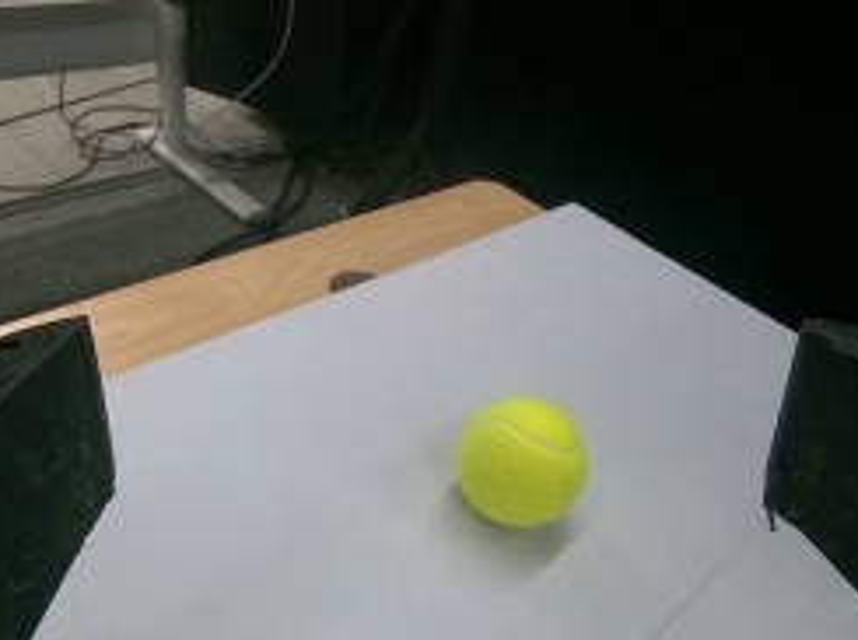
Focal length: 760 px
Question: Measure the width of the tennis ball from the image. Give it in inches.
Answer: 2.5 inches

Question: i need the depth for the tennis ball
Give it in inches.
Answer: 14.3 inches

